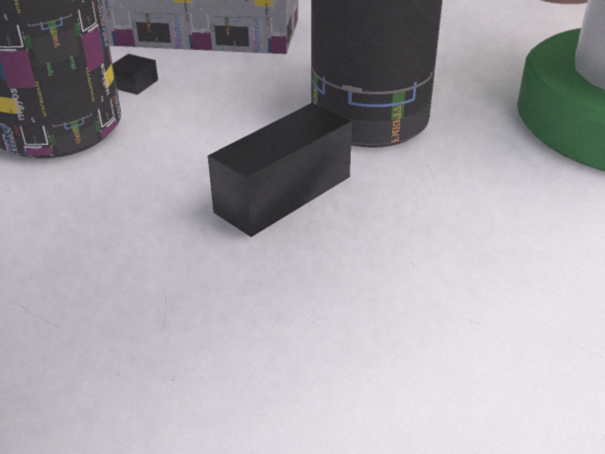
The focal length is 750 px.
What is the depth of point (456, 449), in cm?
28.2
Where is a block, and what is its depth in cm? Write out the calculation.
Location: (280, 167)
Edges: (212, 204), (350, 133)
Apparent size = √((350 − 212)² + (204 − 133)²) = 155 px
Real size ≈ 8.3 cm
Distance = focal length × real size / apparent size = 750 × 8.3 / 155 = 40.2 cm
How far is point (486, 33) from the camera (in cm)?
57.6
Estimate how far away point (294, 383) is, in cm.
30.8
